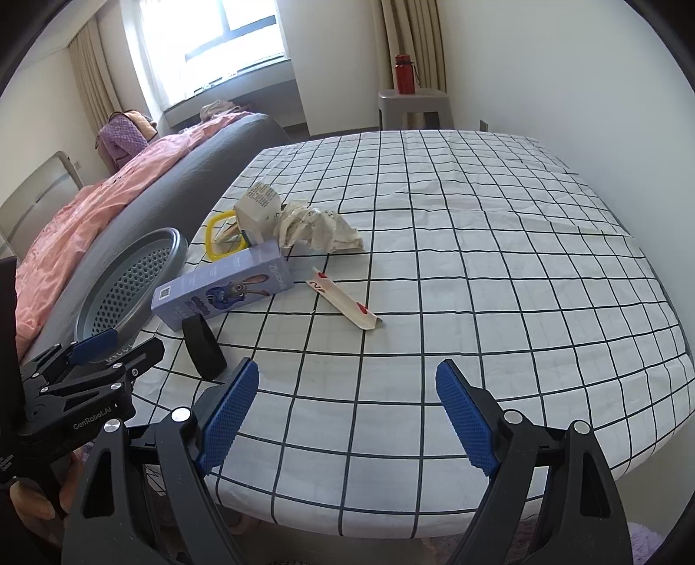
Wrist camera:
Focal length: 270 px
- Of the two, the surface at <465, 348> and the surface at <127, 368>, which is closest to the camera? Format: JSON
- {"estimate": "surface at <127, 368>"}
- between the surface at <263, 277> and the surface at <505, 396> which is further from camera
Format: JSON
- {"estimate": "surface at <263, 277>"}
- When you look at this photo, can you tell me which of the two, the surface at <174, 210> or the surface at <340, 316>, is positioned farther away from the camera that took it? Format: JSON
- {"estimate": "surface at <174, 210>"}
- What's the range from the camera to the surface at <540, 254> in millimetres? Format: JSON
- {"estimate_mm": 238}
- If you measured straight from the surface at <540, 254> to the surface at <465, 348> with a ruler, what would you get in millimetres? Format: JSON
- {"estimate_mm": 156}
